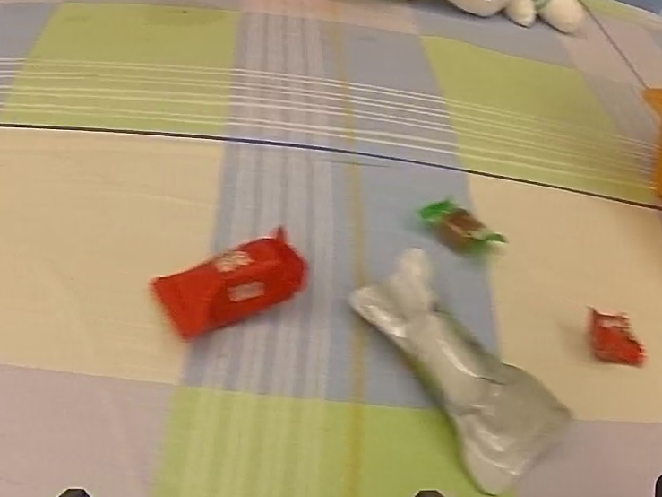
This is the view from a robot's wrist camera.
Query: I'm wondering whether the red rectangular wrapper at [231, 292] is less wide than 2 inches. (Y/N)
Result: Y
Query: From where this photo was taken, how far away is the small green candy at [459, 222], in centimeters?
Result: 34.5 centimeters
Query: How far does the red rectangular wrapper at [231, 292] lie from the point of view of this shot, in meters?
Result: 0.289 meters
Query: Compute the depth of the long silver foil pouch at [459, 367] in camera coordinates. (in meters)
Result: 0.276 meters
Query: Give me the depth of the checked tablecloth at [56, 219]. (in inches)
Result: 13.3 inches
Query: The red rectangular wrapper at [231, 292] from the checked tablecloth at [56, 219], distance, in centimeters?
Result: 11.4 centimeters
